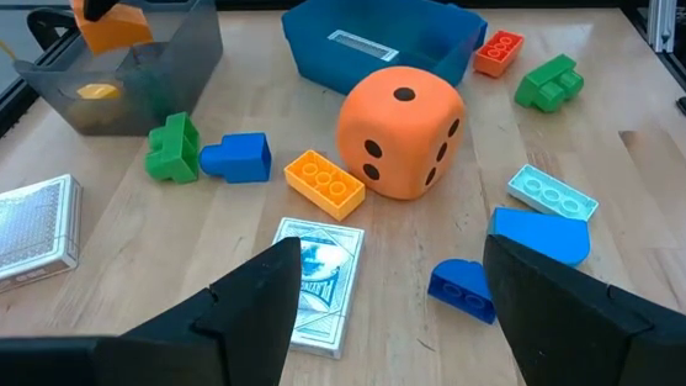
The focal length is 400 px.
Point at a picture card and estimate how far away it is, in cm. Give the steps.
Pixel: (322, 276)
Edges: (297, 348), (321, 223)
Size in pixels = sqrt((321 - 297)**2 + (348 - 223)**2) = 127 px
True size ~ 9.1 cm
Depth = focal length * true size / size in pixels = 400 * 9.1 / 127 = 28.7 cm
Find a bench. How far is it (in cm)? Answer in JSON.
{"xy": [670, 201], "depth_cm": 32.8}
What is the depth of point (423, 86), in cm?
31.1
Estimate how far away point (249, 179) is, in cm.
35.8
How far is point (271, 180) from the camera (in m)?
0.363
